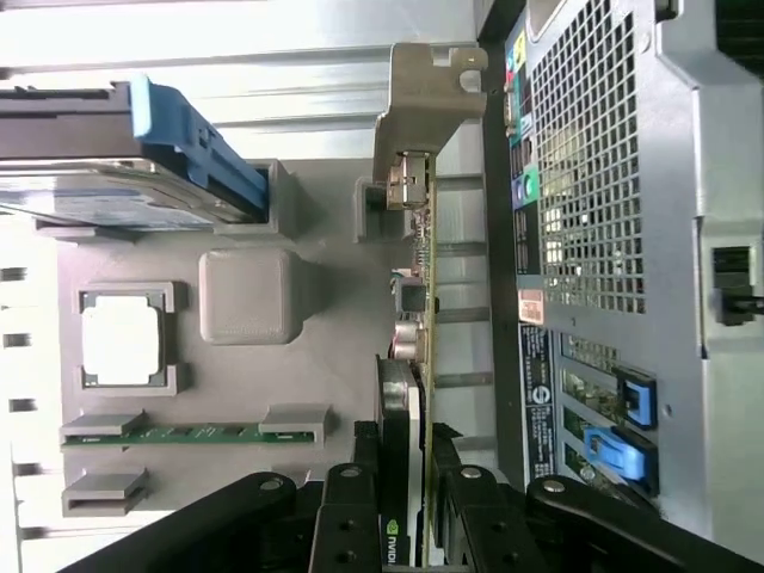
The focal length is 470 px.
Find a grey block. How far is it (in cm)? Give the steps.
Pixel: (256, 291)
Edge pixels: (258, 247), (258, 344)
Apparent span = 344 - 247 = 97 px
True span ~ 2.9 cm
Distance from the camera = focal length * true span / apparent span = 470 * 2.9 / 97 = 14.1 cm
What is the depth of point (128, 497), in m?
0.265
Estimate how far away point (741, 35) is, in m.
0.263
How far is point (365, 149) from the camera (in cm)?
28.5
